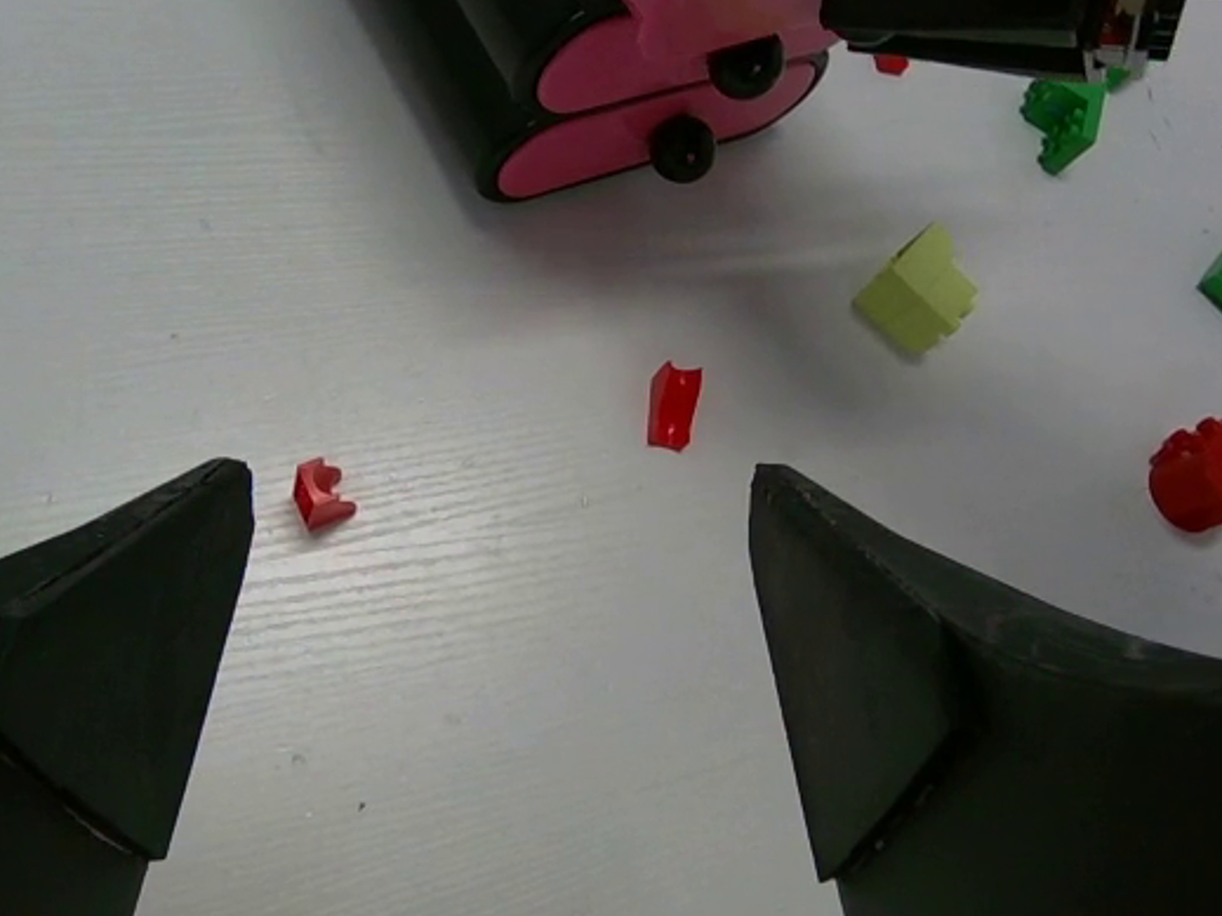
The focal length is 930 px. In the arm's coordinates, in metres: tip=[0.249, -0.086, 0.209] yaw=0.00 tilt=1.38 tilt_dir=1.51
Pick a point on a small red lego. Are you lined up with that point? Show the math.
Small red lego: at (1218, 474)
Where the gripper would land, going straight down: (343, 687)
Offset right in the image ~ 0.397 m
Offset up in the image ~ 0.111 m
Image right, in the arm's axes = (cos(yaw), sin(yaw)) = (cos(0.00), sin(0.00)) = (1.000, 0.000)
Image up, in the arm's axes = (-sin(yaw), cos(yaw)) = (0.000, 1.000)
Move = offset right * image right + offset up * image up = 0.397 * (1.000, 0.000) + 0.111 * (0.000, 1.000) = (0.397, 0.111) m
New position = tip + move = (0.249, -0.086) + (0.397, 0.111) = (0.646, 0.025) m
Length of the move = sqrt(0.397**2 + 0.111**2) = 0.412 m
Lined up (within 0.02 m)? 0.412 >= 0.02, so no
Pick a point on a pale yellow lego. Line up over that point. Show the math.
Pale yellow lego: at (919, 300)
Where the gripper would land, going straight down: (343, 687)
Offset right in the image ~ 0.243 m
Offset up in the image ~ 0.180 m
Image right, in the arm's axes = (cos(yaw), sin(yaw)) = (cos(0.00), sin(0.00)) = (1.000, 0.000)
Image up, in the arm's axes = (-sin(yaw), cos(yaw)) = (0.000, 1.000)
Move = offset right * image right + offset up * image up = 0.243 * (1.000, 0.000) + 0.180 * (0.000, 1.000) = (0.243, 0.180) m
New position = tip + move = (0.249, -0.086) + (0.243, 0.180) = (0.492, 0.094) m
Length of the move = sqrt(0.243**2 + 0.180**2) = 0.302 m
Lined up before the move (within 0.02 m)? 0.302 >= 0.02, so no
